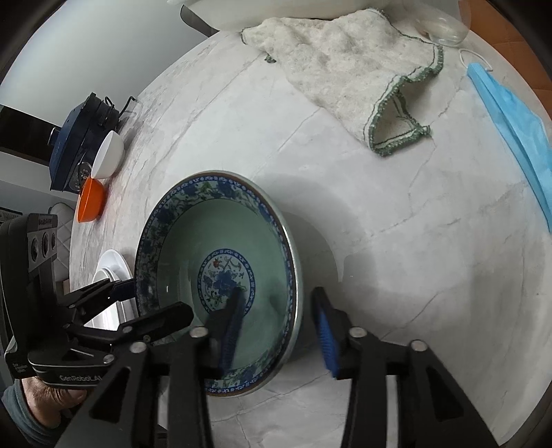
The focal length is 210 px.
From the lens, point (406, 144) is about 12.1cm away.
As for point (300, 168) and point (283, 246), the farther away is point (300, 168).
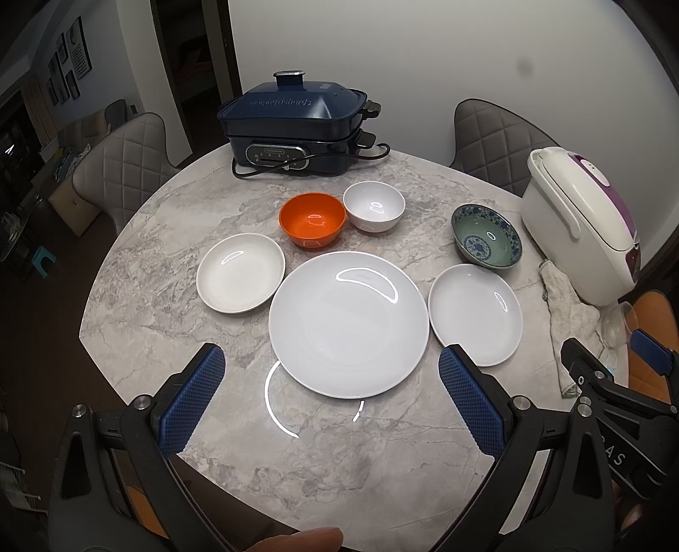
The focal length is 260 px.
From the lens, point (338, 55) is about 77.3cm away.
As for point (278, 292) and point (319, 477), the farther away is point (278, 292).
